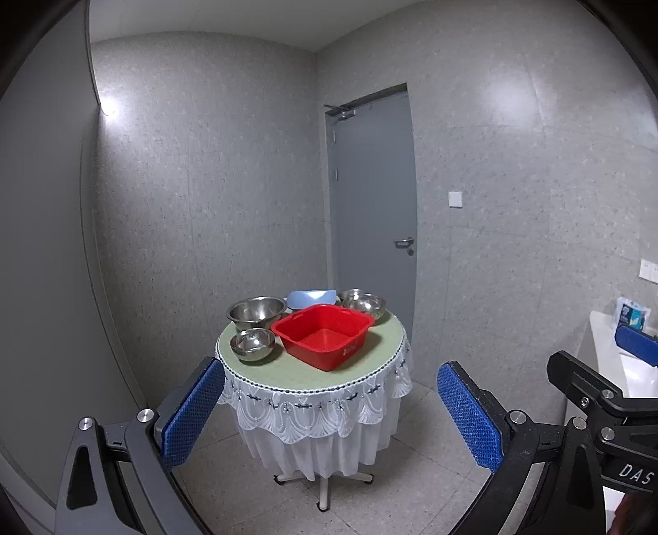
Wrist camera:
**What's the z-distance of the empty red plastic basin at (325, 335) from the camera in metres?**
The camera is 0.90 meters from the empty red plastic basin at (325, 335).

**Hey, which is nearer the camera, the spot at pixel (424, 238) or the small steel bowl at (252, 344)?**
Looks like the small steel bowl at (252, 344).

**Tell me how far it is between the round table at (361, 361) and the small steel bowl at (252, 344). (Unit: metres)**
Around 0.36 meters, point to point.

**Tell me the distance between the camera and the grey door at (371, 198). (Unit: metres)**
The grey door at (371, 198) sits about 2.15 meters away.

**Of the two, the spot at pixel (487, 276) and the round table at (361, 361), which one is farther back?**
The spot at pixel (487, 276) is further away.

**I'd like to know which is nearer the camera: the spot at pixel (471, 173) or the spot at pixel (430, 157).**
The spot at pixel (471, 173) is in front.

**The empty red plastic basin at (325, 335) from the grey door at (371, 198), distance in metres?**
Around 1.57 meters.

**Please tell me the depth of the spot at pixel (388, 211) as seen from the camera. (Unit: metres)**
2.02 meters, roughly.

